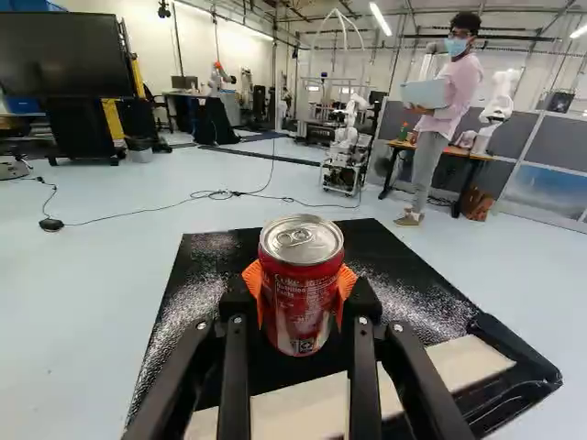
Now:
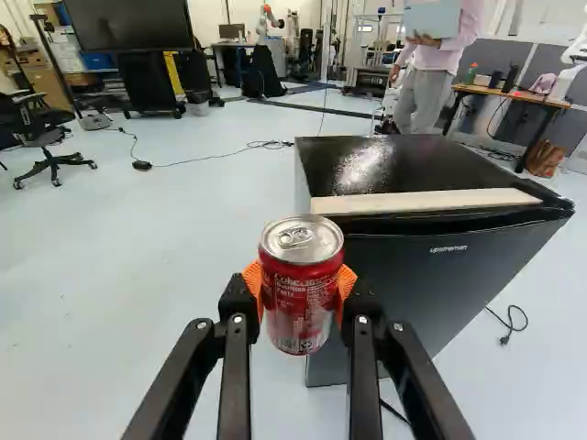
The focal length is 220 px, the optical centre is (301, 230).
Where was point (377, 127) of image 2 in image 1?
[326, 177]
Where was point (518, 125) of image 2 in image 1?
[449, 174]
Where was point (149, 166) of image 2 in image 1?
[61, 225]
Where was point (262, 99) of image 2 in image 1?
[215, 146]
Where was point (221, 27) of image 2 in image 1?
[174, 78]
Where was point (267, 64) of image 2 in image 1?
[219, 114]
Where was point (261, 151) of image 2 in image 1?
[205, 202]
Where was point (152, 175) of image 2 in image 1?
[66, 235]
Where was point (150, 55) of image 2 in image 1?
[85, 102]
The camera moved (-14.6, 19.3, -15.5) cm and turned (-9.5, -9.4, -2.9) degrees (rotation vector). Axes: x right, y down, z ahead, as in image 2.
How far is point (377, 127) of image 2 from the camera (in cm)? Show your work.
In image 1: (326, 177)
Lens distortion: small
Corrected for the turn = (326, 177) rotated by (9.5, 9.4, 2.9) degrees = (370, 136)
Parallax in y = 136 - 127 = 9 px, too small to triangulate
Depth by eye ≈ 297.0 cm
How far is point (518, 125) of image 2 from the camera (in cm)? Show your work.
In image 1: (449, 174)
Lens distortion: too large to triangulate
Depth by eye ≈ 254.2 cm
